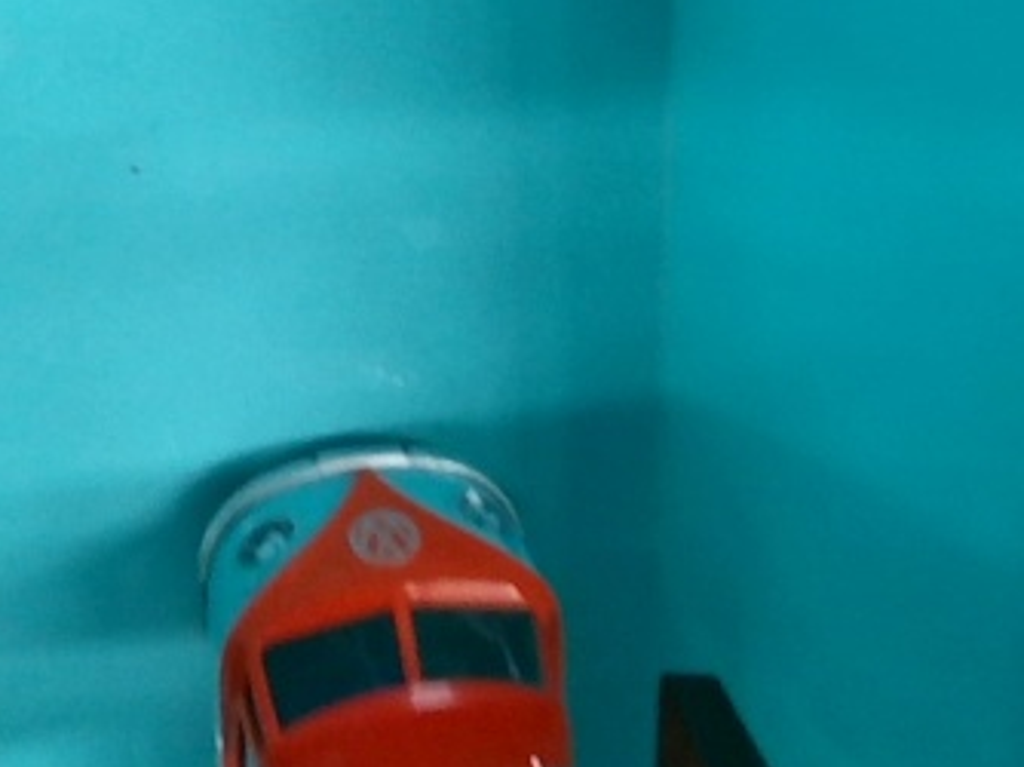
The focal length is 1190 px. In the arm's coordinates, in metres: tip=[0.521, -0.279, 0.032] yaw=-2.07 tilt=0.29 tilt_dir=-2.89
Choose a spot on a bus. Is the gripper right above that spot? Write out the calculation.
Bus: pixel (390, 756)
Going straight down, the gripper lands at: (318, 701)
Error right in the image ≈ 0.007 m
Error up in the image ≈ 0.004 m
Image right, in the arm's axes = (cos(yaw), sin(yaw)) = (cos(-2.07), sin(-2.07)) = (-0.479, -0.878)
Image up, in the arm's axes = (-sin(yaw), cos(yaw)) = (0.878, -0.479)
Move = error right × image right + error up × image up = 0.007 × (-0.479, -0.878) + 0.004 × (0.878, -0.479) = (0.000, -0.008) m
Target = tip + move = (0.521, -0.279) + (0.000, -0.008) = (0.521, -0.287) m
Length of the move = √(0.000² + (-0.008)²) = 0.008 m
Lined up (within 0.02 m)? 0.008 < 0.02, so yes
